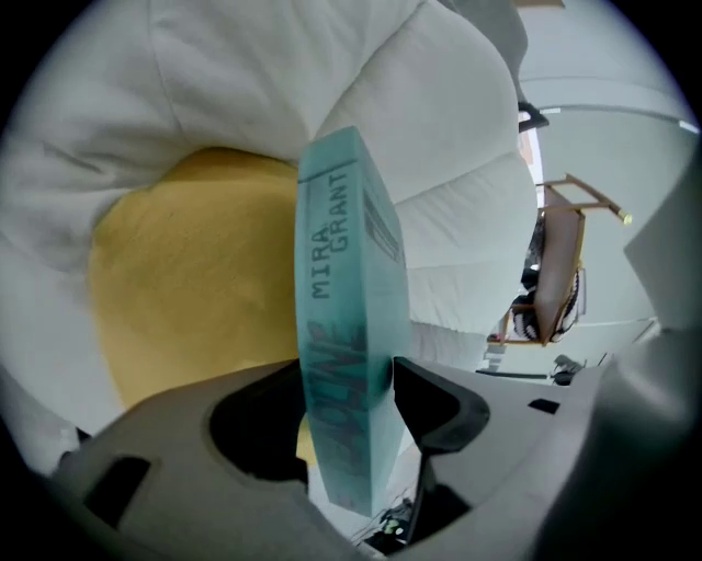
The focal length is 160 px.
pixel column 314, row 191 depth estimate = 7 cm
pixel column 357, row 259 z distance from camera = 7 cm
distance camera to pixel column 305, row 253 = 7 cm
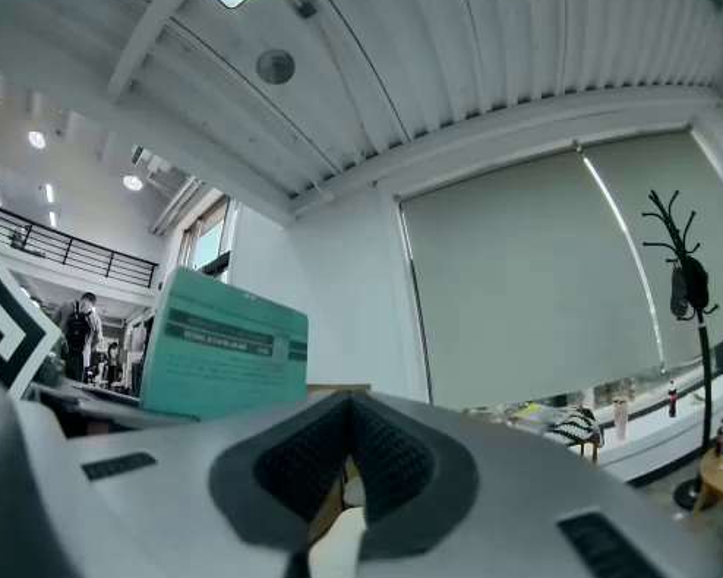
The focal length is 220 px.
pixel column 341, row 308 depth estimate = 187 cm
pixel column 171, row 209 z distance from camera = 480 cm
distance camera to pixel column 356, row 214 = 203 cm
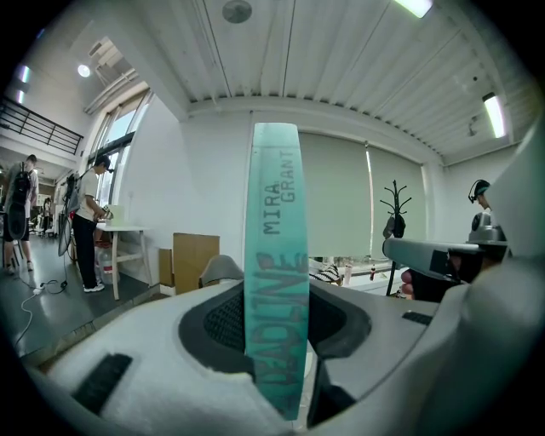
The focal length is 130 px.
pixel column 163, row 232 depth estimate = 145 cm
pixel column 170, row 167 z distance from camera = 148 cm
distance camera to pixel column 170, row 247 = 144 cm
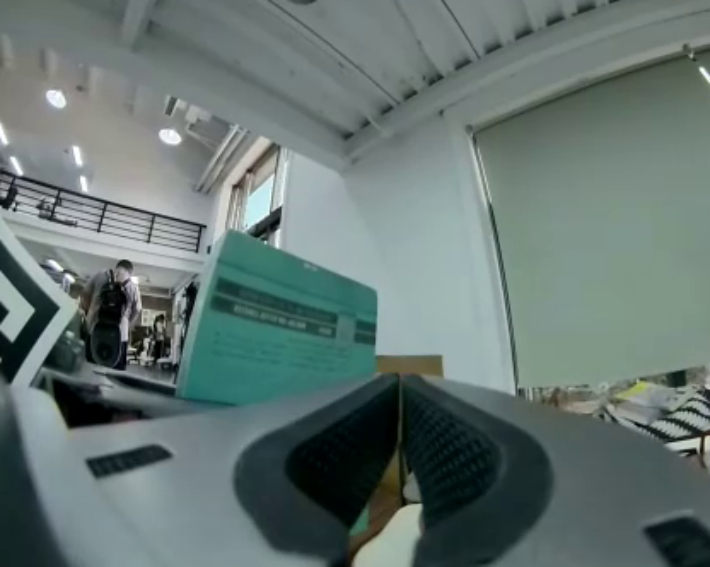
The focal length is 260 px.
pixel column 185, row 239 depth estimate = 639 cm
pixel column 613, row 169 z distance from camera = 94 cm
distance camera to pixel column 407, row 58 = 141 cm
